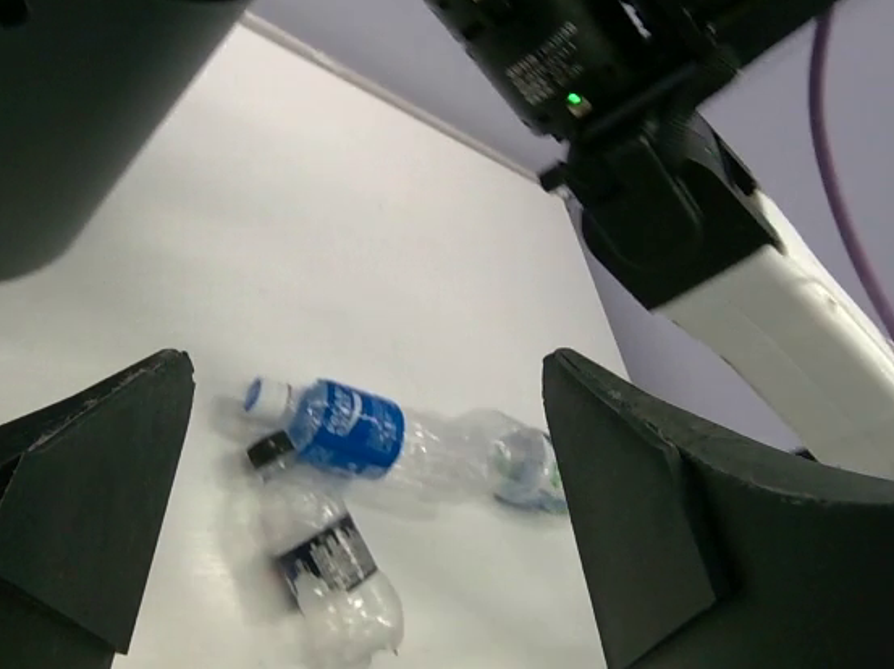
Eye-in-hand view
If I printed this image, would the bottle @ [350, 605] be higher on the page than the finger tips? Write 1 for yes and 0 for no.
0.
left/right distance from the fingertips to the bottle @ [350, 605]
Left by 2.0 centimeters.
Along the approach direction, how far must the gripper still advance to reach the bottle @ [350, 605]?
1.1 centimeters.
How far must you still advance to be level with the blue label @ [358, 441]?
11.8 centimeters.
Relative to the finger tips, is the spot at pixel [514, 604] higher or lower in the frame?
Lower.
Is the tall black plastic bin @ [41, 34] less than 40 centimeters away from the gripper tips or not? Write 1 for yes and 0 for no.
1
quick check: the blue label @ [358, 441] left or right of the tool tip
Left.
